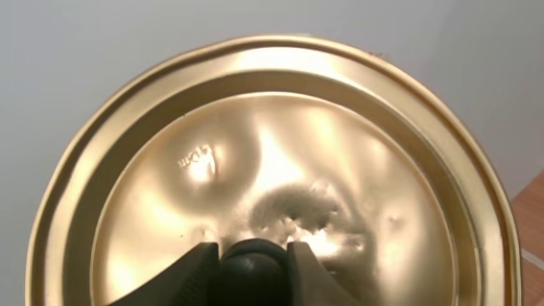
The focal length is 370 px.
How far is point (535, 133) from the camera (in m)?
0.61
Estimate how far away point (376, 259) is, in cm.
13.4
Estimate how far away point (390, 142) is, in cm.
13.7
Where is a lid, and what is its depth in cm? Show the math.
Location: (279, 138)
Opposite edges: (56, 169), (515, 233)
Size in pixels = sqrt((515 - 56)^2 + (233 - 169)^2) = 463 px
Actual size: about 16.1 cm
Distance from the camera = focal length * actual size / size in pixels = 370 * 16.1 / 463 = 12.9 cm
